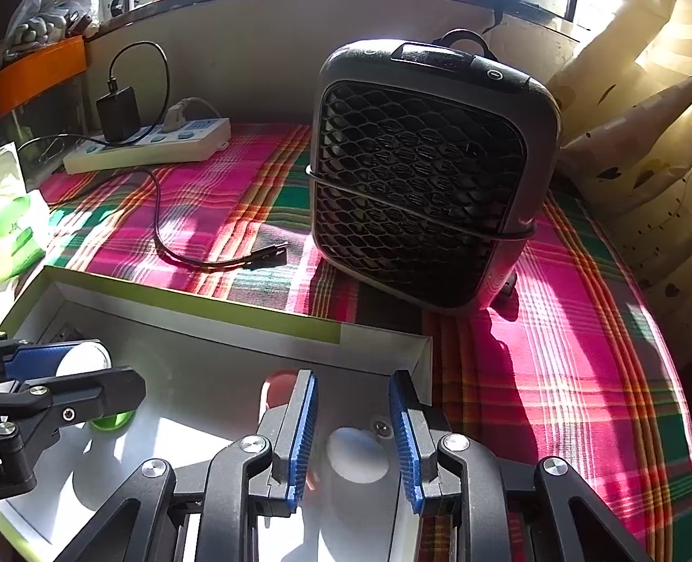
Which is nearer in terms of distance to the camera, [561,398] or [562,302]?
[561,398]

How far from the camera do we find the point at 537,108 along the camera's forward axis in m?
0.096

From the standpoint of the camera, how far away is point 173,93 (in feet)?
1.393

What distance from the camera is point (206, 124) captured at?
33.5 cm

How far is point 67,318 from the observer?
16.3 centimetres

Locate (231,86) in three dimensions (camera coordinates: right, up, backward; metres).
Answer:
(-0.173, 0.295, -0.418)

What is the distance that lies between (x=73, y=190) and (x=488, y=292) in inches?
17.48

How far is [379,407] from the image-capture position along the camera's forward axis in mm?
141

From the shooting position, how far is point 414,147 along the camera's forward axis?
0.126 m

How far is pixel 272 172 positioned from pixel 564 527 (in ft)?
1.045

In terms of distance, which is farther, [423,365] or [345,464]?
[423,365]

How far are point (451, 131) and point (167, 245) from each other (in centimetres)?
20.0

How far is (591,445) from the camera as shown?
124 millimetres

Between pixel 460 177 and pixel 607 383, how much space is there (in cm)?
15.8

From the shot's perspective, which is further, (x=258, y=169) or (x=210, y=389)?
(x=258, y=169)

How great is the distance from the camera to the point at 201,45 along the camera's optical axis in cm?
37.2

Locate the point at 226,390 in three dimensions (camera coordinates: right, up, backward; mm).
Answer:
(-56, -51, -143)

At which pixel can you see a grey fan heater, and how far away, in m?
(422, 179), 0.131 m
